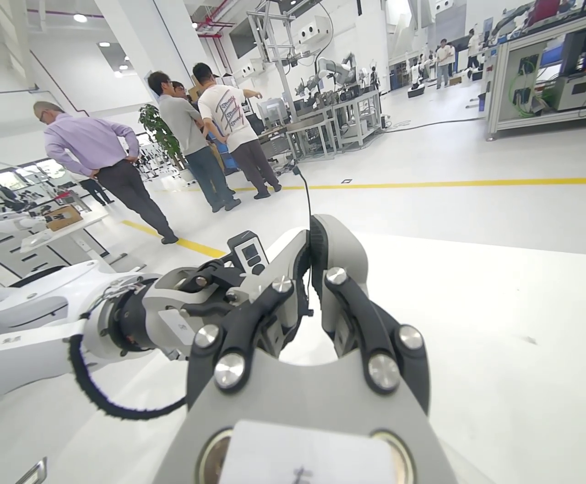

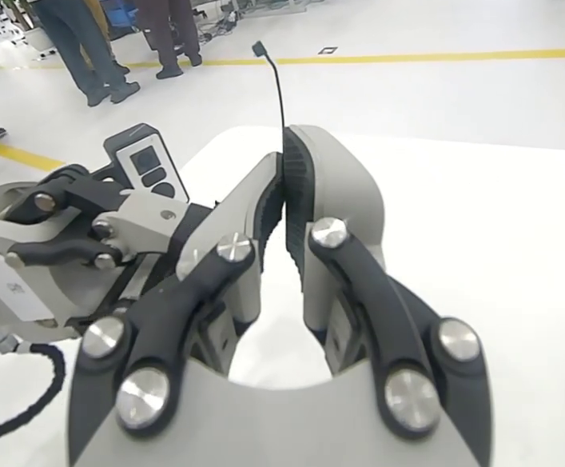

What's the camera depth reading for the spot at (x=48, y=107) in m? In camera coordinates, the spot at (x=48, y=107) has a depth of 3.23 m.
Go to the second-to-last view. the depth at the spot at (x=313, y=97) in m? The depth at the spot at (x=313, y=97) is 3.77 m.
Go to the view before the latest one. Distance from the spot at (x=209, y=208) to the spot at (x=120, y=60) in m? The spot at (x=120, y=60) and the spot at (x=209, y=208) are 4.97 m apart.
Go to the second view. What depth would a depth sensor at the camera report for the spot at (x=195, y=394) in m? As far as I can tell, the spot at (x=195, y=394) is 0.07 m from the camera.
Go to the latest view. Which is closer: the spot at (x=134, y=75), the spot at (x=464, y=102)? Comparing how far the spot at (x=134, y=75) and the spot at (x=464, y=102) are from the camera, the nearer is the spot at (x=464, y=102).
